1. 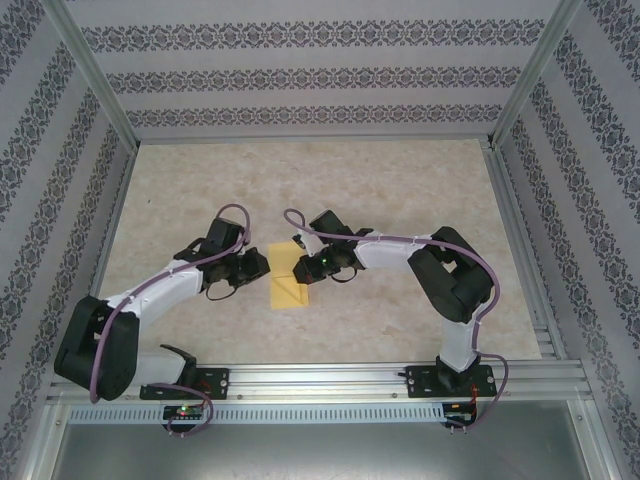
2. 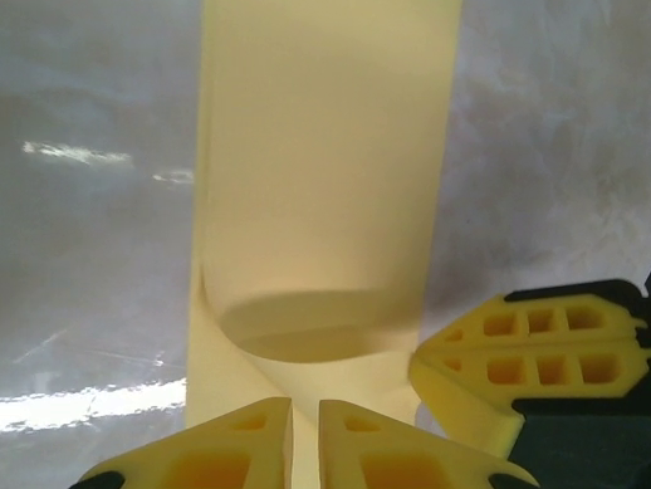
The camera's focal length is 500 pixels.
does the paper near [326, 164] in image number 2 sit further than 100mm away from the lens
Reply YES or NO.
YES
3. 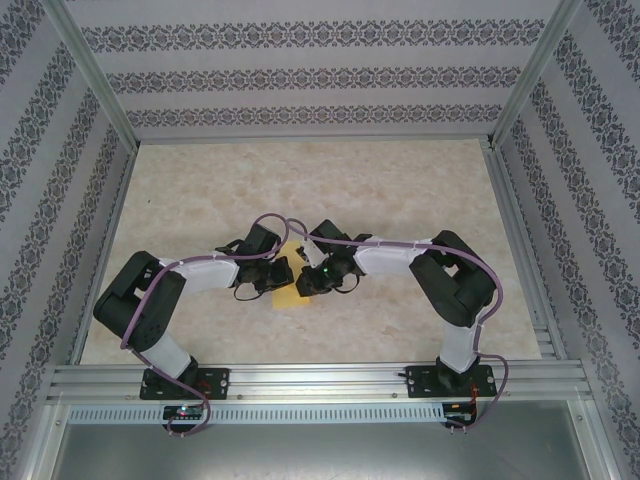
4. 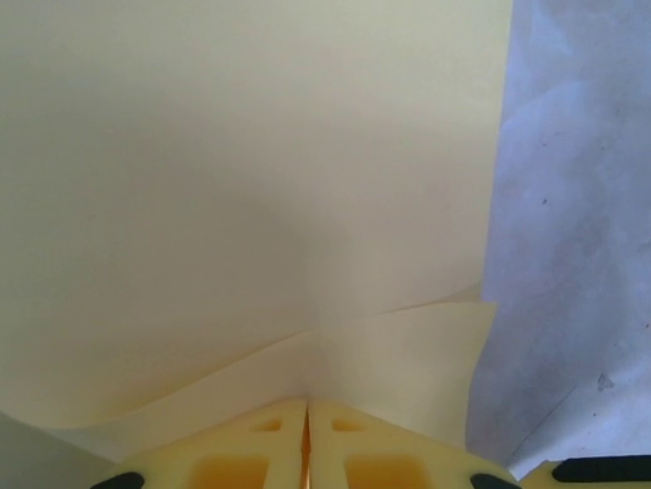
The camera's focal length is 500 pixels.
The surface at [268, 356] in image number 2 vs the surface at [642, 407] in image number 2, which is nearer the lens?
the surface at [642, 407] in image number 2
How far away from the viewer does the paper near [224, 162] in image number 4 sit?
72mm
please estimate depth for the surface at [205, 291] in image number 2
140mm
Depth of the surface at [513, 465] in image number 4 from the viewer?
144mm
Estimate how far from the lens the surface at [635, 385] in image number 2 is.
124mm
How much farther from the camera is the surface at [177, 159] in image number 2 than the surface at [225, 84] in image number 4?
58mm
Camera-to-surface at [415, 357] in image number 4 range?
107mm
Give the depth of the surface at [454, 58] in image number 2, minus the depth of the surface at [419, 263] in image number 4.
81mm
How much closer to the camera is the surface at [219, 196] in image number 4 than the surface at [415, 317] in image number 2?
125mm
